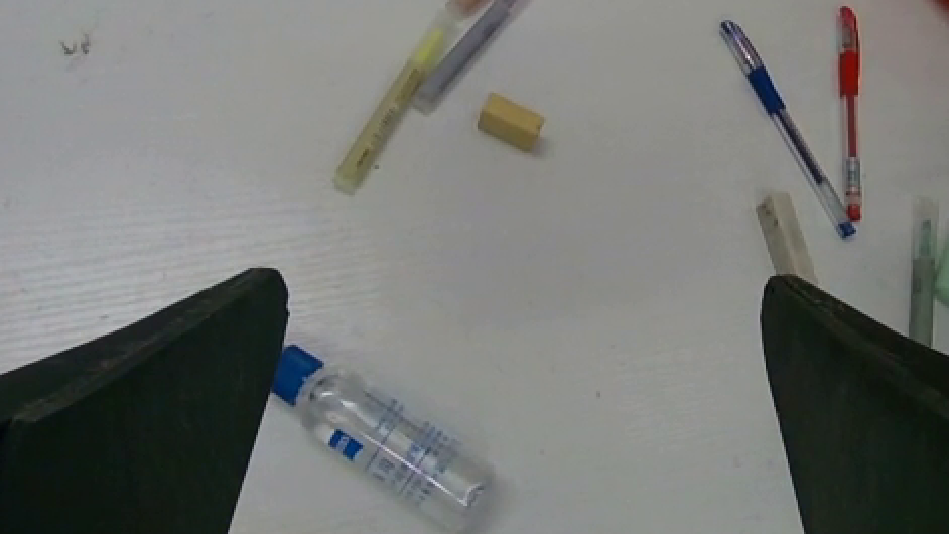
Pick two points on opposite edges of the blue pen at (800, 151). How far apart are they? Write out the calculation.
Real size ≈ 15.0 cm
Edge pixels: (725, 20), (849, 237)
Size in pixels = √((849 − 725)² + (237 − 20)²) = 250 px
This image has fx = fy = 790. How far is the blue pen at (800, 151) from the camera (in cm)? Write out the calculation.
Distance = focal length × real size ÷ size in pixels = 790 × 15.0 ÷ 250 = 47.4 cm
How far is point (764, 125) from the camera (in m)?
0.468
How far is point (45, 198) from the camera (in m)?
0.364
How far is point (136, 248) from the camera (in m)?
0.365
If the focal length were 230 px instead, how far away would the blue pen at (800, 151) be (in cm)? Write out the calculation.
Distance = focal length × real size ÷ size in pixels = 230 × 15.0 ÷ 250 = 13.8 cm
